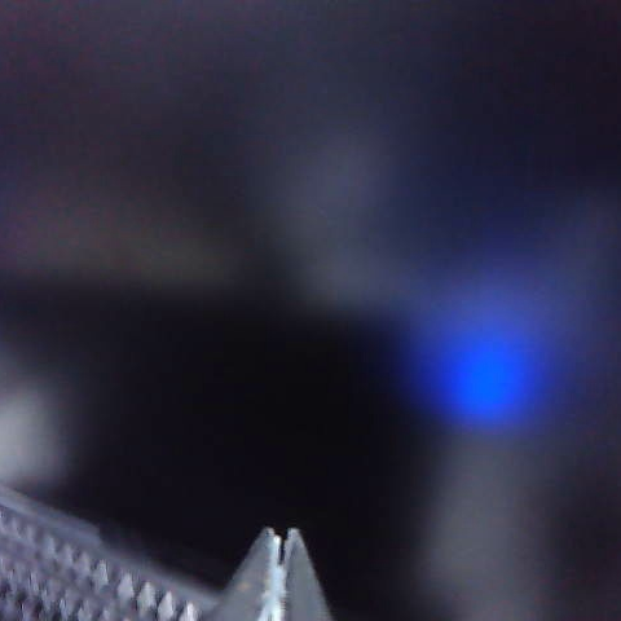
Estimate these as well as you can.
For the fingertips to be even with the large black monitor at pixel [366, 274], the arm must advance 13.0 centimeters.
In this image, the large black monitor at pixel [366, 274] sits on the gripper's right.
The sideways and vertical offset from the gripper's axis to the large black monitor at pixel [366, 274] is 1.8 centimeters to the right and 2.1 centimeters down.
